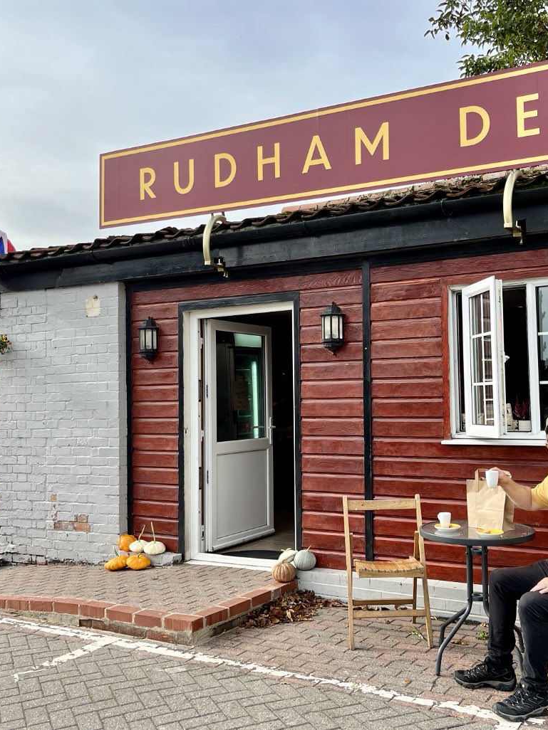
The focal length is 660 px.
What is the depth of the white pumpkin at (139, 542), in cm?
644.5
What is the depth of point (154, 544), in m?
6.395
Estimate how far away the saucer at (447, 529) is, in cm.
432.8
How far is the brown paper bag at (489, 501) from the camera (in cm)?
414.5
